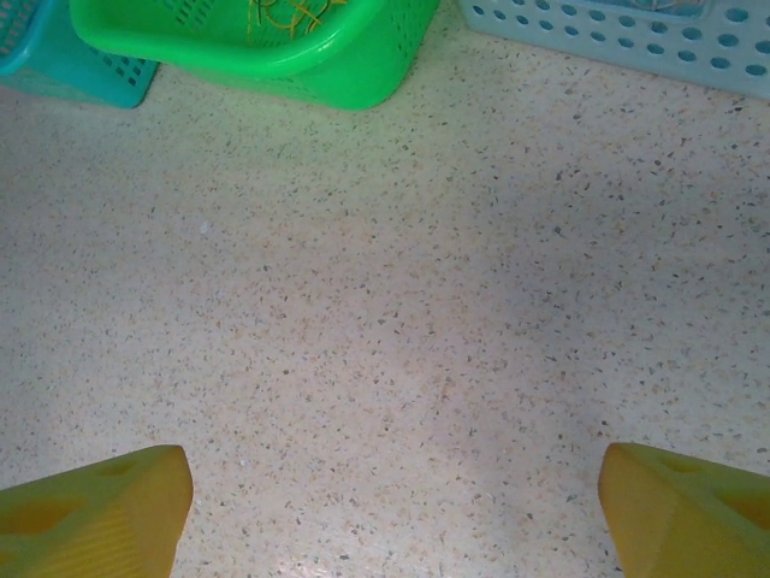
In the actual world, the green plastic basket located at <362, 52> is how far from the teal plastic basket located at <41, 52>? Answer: 9.5 inches
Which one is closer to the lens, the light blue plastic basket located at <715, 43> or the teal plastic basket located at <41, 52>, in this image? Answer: The light blue plastic basket
